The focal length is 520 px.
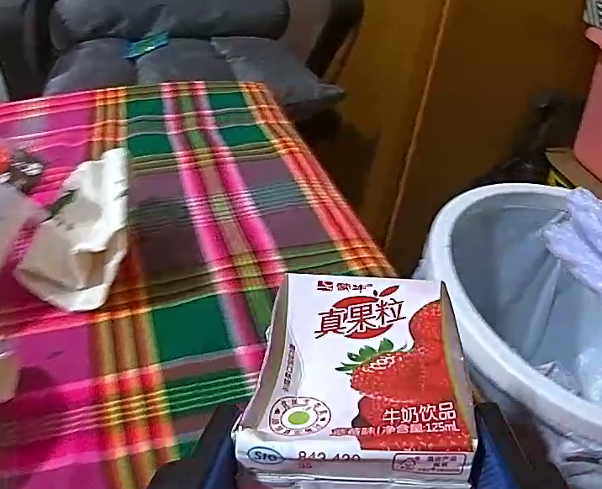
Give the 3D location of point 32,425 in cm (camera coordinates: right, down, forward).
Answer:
(-11.4, 7.2, 18.6)

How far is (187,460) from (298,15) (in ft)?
3.07

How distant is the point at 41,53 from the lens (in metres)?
0.71

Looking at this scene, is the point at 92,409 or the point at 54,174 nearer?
the point at 92,409

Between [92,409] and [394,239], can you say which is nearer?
[92,409]

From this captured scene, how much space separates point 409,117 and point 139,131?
39.9cm

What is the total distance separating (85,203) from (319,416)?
0.22 meters

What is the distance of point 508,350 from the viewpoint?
23.3cm

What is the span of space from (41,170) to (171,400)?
0.471ft

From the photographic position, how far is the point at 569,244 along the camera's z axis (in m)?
0.20

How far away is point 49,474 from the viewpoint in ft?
0.56

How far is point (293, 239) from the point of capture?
301 millimetres

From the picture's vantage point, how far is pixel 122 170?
0.858 feet

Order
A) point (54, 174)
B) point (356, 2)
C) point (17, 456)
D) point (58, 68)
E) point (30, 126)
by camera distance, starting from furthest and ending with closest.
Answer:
point (356, 2) → point (58, 68) → point (30, 126) → point (54, 174) → point (17, 456)

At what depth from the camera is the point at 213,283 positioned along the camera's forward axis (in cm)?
26.5

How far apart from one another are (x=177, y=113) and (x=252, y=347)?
0.27 metres

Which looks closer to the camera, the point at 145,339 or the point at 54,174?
the point at 145,339

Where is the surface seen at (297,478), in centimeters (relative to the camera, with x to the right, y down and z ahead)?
(-0.2, 4.8, 9.9)

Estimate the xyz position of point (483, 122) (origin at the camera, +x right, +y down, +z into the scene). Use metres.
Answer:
(0.253, -0.176, 0.684)

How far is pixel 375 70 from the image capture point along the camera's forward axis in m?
0.74

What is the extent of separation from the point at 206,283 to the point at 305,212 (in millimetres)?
89

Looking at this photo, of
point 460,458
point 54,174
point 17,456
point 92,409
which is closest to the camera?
point 460,458

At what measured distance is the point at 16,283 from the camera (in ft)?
0.82
